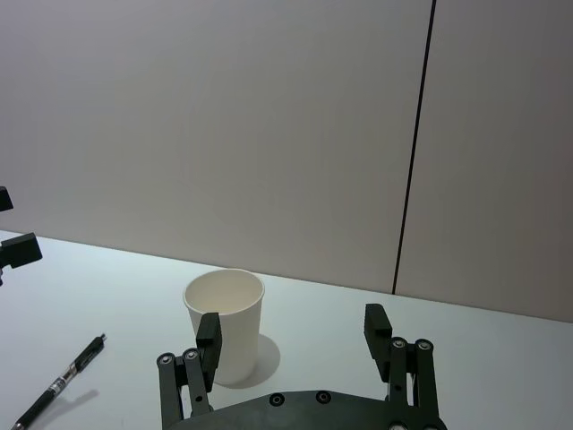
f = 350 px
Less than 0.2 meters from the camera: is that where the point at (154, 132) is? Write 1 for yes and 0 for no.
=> 0
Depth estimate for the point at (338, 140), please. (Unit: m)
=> 0.50 meters
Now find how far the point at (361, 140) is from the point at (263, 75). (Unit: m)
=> 0.16 meters
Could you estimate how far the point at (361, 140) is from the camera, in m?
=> 0.49 meters
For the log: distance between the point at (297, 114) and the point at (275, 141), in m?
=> 0.05 meters
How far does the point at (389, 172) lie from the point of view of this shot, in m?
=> 0.49 meters
